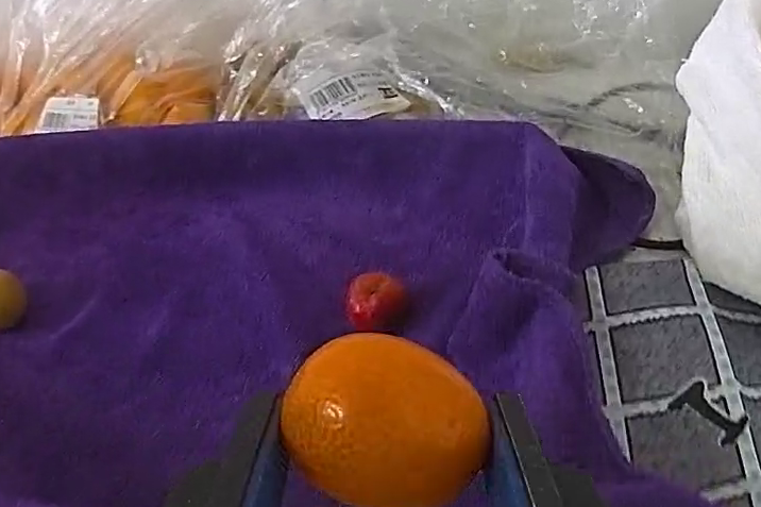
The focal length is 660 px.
Question: Straight-line distance, the larger orange located at (382, 420) to the small red fruit located at (375, 300)?
Answer: About 5.3 in.

Question: Before I pick it up, is the larger orange located at (382, 420) wider than 0.9 in?
Answer: Yes.

Question: distance camera the larger orange located at (382, 420)
Answer: About 4.1 in.

Question: How far from the camera would you say the small red fruit is?
Answer: About 9.3 in.

